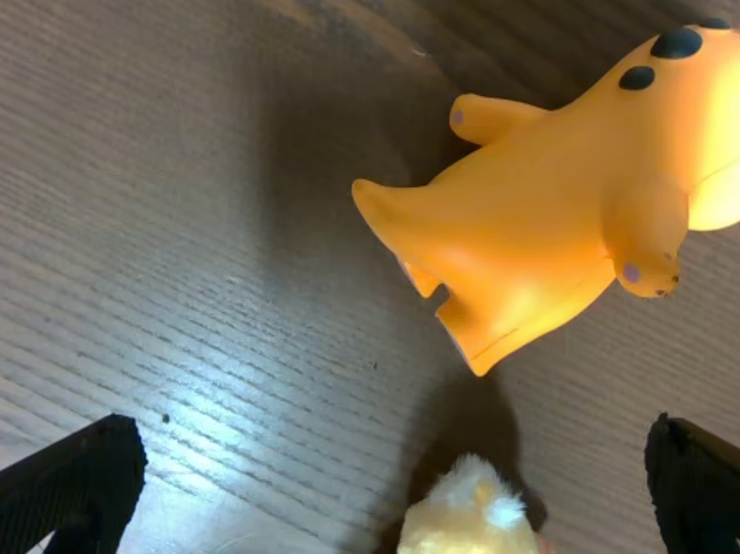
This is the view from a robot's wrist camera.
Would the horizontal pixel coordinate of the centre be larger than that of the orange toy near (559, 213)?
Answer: no
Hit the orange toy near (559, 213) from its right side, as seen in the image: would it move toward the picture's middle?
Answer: yes
